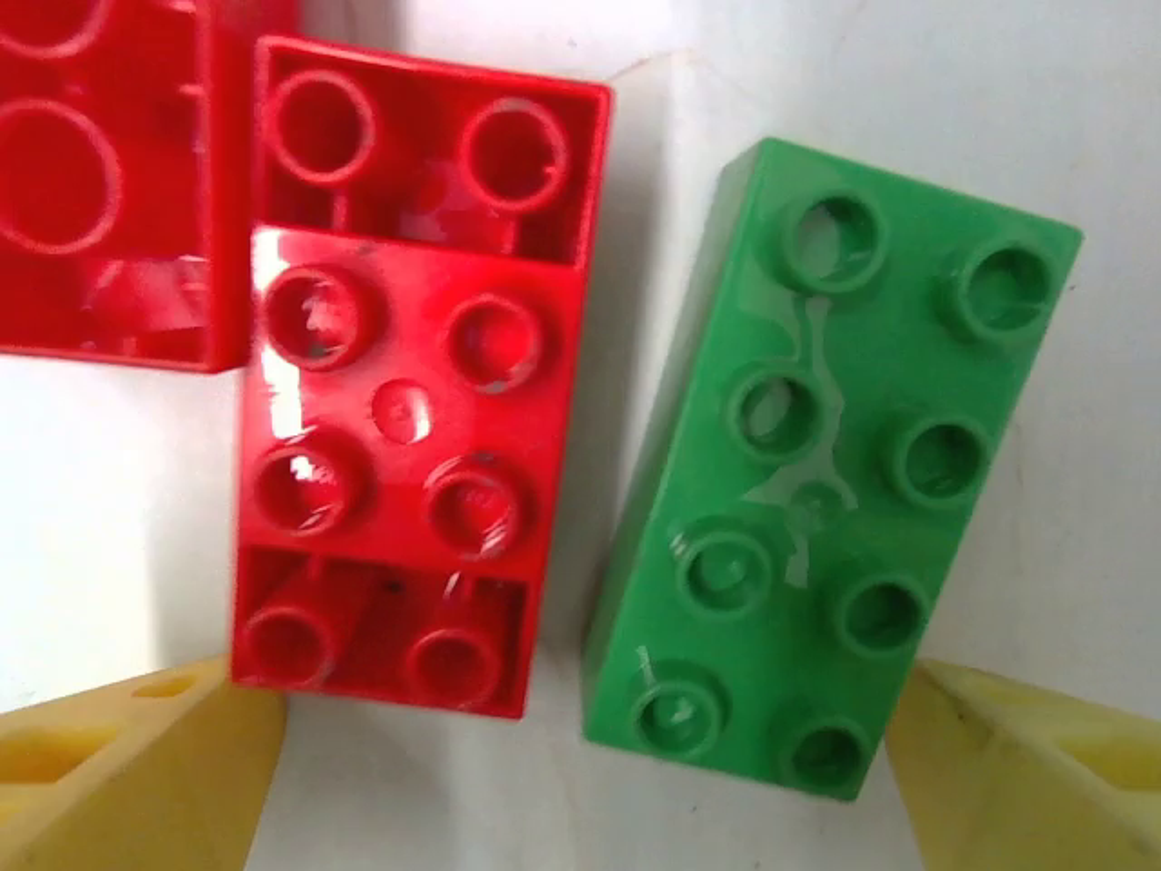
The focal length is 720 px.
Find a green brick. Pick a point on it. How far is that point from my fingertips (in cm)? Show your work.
Where the fingertips would meet: at (587, 690), depth ≈ 9.4 cm
Green brick: at (826, 481), depth ≈ 6.7 cm
Forward = object depth − fingertip depth = 6.7 − 9.4 = -2.7 cm
Right of the fingertips ≈ 2.2 cm
Down from the fingertips ≈ -2.9 cm
Straight-line distance = √(forward² + right² + down²) = √((-2.7)² + 2.2² + (-2.9)²) = 4.5 cm
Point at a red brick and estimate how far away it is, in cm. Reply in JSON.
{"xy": [409, 391], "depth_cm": 6.7}
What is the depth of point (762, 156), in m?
0.061
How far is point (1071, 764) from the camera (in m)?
0.064
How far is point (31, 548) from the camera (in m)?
0.092
